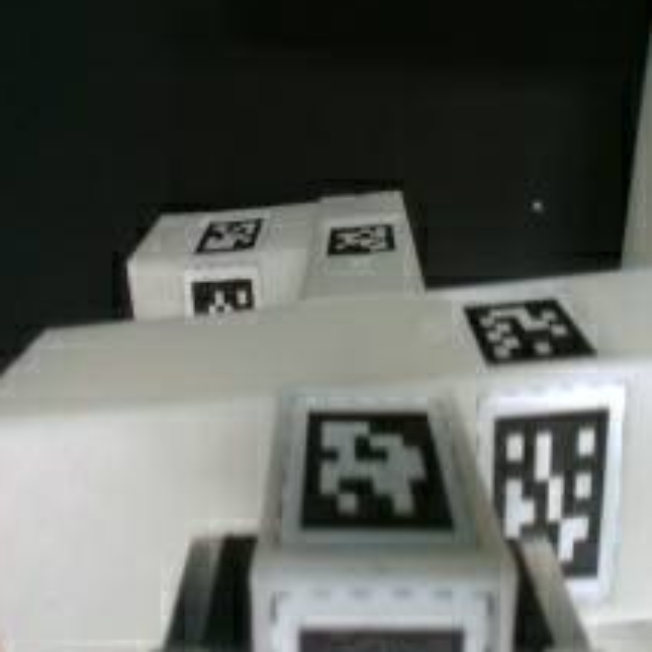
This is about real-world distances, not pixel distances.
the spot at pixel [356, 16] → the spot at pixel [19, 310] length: 5.9 in
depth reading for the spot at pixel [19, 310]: 7.8 in
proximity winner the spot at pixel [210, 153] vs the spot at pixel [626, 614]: the spot at pixel [626, 614]
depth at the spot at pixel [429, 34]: 6.5 in
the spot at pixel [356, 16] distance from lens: 6.5 in
